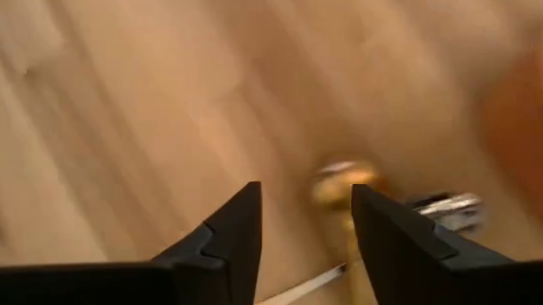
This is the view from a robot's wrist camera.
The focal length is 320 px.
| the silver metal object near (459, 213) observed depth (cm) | 15 |
